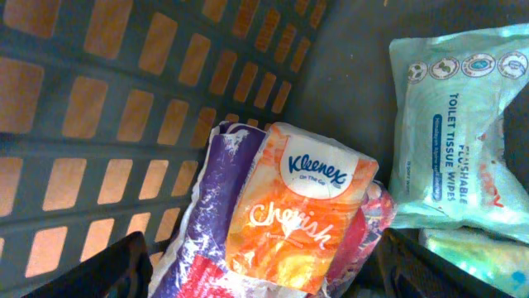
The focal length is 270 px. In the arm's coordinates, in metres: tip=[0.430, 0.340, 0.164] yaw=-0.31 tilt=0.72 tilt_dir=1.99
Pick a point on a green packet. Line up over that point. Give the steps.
Green packet: at (459, 71)
Spot straight below the gripper: (307, 222)
Offset right in the image ≈ 0.070 m
Offset up in the image ≈ 0.080 m
Image right, in the arm's axes = (cos(yaw), sin(yaw)) = (cos(-0.31), sin(-0.31)) = (0.952, -0.305)
Image up, in the arm's axes = (-sin(yaw), cos(yaw)) = (0.305, 0.952)
Move = offset right · image right + offset up · image up = 0.070 · (0.952, -0.305) + 0.080 · (0.305, 0.952) = (0.091, 0.055) m
Target = tip + move = (0.430, 0.340) + (0.091, 0.055) = (0.521, 0.395) m
Distance to move = √(0.091² + 0.055²) = 0.106 m
Already lined up (within 0.02 m)? 0.106 ≥ 0.02, so no
